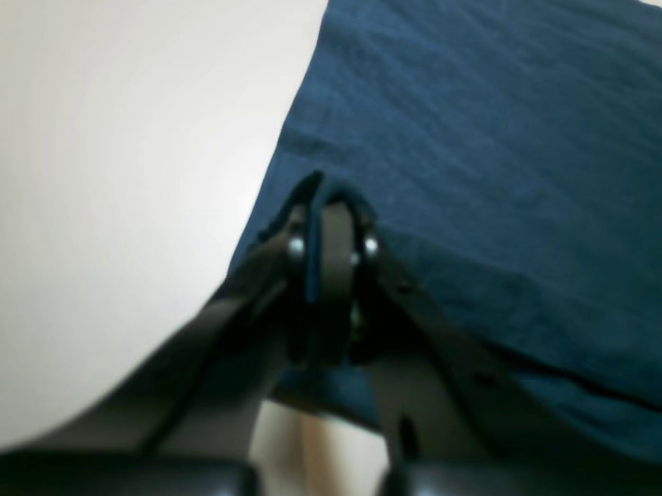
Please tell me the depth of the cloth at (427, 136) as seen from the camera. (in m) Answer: 0.208 m
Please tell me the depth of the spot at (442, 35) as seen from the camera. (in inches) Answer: 9.2 in
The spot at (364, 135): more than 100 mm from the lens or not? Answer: Yes
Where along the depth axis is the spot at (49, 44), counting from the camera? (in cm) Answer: 21.6 cm
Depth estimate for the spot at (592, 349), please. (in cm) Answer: 17.4 cm
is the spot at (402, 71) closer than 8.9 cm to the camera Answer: No
